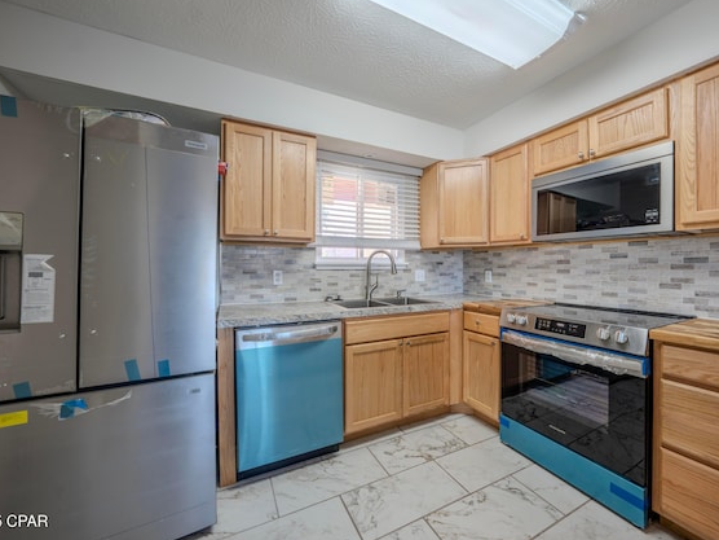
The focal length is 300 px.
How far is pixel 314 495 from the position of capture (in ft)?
5.29

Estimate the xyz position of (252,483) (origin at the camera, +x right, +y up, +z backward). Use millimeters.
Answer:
(-597, -1210, -1722)

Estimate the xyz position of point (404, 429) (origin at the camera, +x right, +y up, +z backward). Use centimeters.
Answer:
(34, -120, -225)

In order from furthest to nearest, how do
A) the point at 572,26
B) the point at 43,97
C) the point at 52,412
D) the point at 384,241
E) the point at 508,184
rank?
the point at 384,241
the point at 508,184
the point at 43,97
the point at 572,26
the point at 52,412

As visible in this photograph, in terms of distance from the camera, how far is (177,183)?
134 cm

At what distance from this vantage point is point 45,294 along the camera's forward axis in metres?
1.14

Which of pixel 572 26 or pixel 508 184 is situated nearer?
pixel 572 26

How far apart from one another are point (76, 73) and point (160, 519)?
7.13 feet

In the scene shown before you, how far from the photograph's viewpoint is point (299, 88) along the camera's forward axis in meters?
2.10

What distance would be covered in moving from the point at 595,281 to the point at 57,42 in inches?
136

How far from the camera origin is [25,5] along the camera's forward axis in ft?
4.92

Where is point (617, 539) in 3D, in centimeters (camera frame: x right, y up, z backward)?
(115, -120, -130)

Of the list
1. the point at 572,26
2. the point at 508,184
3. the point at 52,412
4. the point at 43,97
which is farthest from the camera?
the point at 508,184

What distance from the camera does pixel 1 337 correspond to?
1.09 m

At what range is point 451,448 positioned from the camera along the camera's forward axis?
6.54 ft

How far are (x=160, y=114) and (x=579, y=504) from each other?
10.6 feet

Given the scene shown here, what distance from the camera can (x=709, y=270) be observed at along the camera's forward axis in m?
1.58

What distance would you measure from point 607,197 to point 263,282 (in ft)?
7.69

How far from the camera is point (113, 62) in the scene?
166 cm

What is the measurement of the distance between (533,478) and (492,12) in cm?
245

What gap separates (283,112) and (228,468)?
2205mm

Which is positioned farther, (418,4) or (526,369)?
(526,369)
